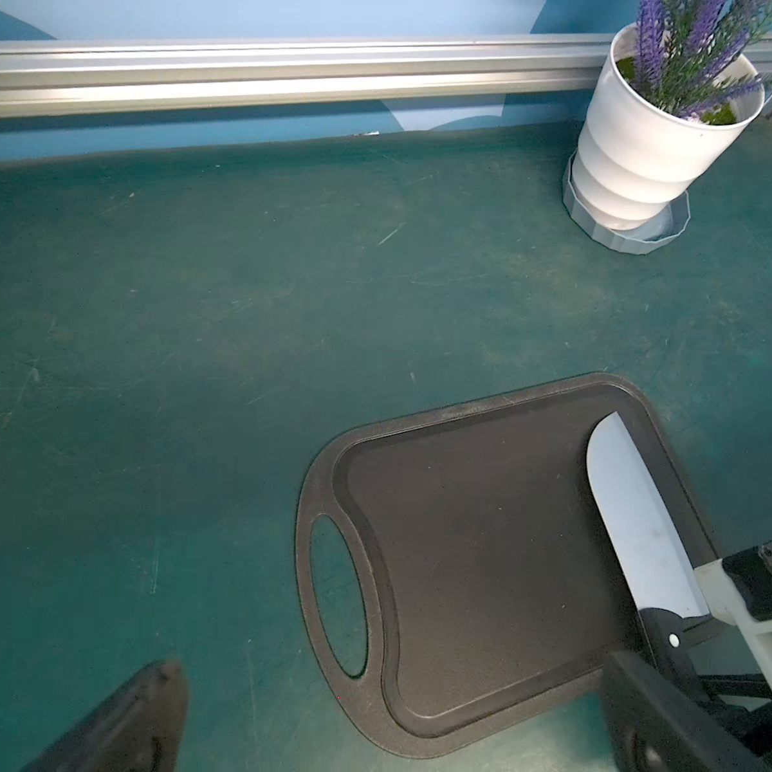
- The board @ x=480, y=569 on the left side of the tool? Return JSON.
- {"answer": false}
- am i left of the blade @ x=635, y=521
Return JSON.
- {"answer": true}
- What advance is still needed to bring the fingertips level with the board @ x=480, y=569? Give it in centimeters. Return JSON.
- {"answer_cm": 15.7}
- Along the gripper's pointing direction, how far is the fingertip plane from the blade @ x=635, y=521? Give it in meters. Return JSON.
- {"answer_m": 0.187}
